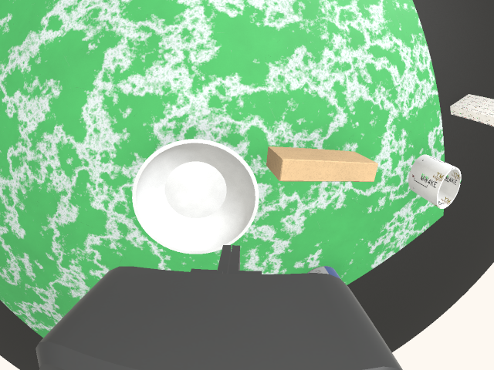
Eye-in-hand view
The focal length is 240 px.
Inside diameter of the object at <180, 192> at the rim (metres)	0.116
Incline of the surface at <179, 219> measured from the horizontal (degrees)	33
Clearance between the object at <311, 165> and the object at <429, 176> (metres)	0.118
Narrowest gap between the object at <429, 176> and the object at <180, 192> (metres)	0.245
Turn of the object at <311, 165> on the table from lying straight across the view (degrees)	4
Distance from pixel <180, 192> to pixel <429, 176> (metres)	0.328
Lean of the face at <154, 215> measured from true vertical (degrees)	45
